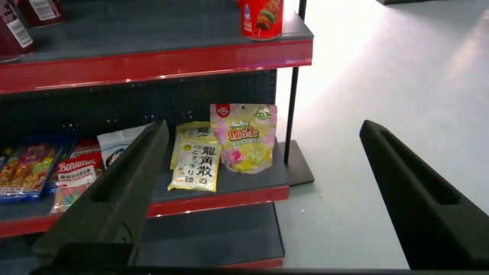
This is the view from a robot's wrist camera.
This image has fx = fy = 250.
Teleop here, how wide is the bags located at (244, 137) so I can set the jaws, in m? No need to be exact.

0.15 m

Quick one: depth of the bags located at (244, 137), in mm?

657 mm

